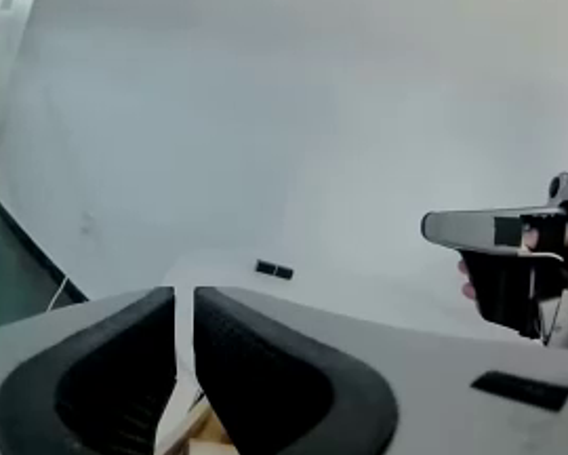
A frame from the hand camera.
Could you estimate how far point (152, 262) is from the camera? Answer: approx. 110.6 centimetres
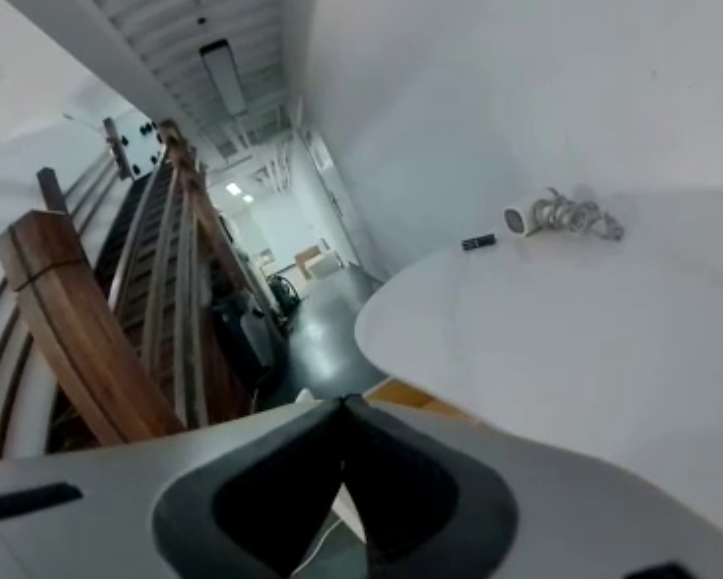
Could you estimate how far point (367, 253) is from the camera? Answer: approx. 313.5 centimetres
